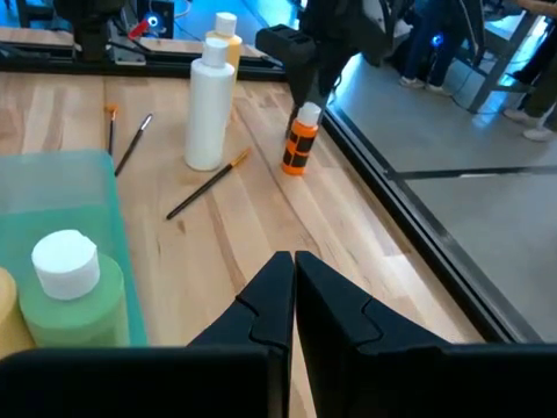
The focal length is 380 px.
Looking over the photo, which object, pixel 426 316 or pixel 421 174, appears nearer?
pixel 426 316

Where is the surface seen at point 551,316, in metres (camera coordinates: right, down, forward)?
(1.183, 0.465, 1.666)

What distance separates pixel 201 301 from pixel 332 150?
13.83 inches

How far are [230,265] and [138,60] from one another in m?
0.454

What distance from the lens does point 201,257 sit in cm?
39.6

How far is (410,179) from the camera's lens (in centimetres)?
223.3

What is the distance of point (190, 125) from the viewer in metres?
0.466

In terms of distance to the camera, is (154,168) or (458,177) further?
(458,177)

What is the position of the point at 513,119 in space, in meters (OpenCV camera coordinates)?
(1.963, -0.752, 3.196)

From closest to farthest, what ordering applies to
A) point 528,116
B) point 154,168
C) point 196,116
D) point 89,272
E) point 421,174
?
point 89,272 < point 196,116 < point 154,168 < point 421,174 < point 528,116

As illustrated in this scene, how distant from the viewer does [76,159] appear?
1.217 ft

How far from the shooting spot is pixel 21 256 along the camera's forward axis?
1.141 ft

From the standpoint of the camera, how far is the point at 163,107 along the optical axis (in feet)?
1.961

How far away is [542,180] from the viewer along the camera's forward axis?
8.394ft

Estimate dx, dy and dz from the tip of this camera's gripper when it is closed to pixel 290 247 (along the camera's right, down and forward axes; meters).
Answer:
(0.007, 0.027, 0.323)

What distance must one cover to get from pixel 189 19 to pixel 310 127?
10.997 ft

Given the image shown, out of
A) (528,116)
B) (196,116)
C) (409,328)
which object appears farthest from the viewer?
(528,116)

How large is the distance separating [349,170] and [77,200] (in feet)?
1.231

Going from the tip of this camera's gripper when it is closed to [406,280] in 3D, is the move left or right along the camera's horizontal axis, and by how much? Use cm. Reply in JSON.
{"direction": "right", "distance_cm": 13.9}

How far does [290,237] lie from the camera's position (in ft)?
1.462

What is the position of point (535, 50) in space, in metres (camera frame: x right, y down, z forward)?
(2.082, -1.283, 3.093)

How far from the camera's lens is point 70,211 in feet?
1.309

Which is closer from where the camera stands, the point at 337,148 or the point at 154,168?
the point at 154,168

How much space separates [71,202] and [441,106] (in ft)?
10.817

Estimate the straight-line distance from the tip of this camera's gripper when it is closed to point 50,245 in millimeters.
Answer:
130

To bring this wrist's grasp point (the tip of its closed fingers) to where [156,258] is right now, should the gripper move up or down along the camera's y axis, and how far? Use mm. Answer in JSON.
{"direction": "down", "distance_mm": 33}

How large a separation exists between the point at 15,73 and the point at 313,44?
50.1 cm
